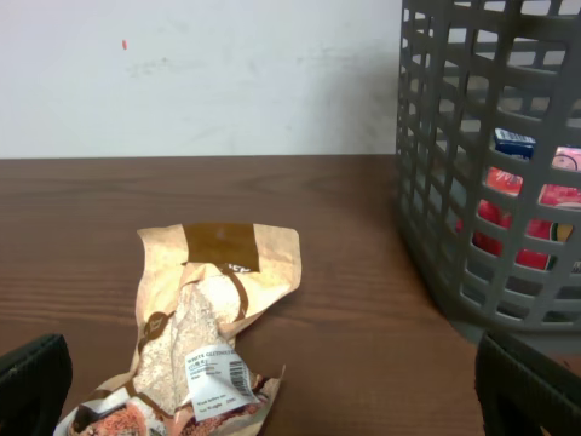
Figure out whether the surface at [462, 42] or the surface at [373, 339] is nearer the camera. the surface at [462, 42]
Find how much deeper the surface at [287, 61] is than the surface at [366, 413] in this image. (in inches) ~11.4 inches
Find the depth of the surface at [303, 319]. (in inches) ~13.0 inches
Which object lies further away from the lens, the surface at [465, 403] or the surface at [105, 267]? the surface at [105, 267]
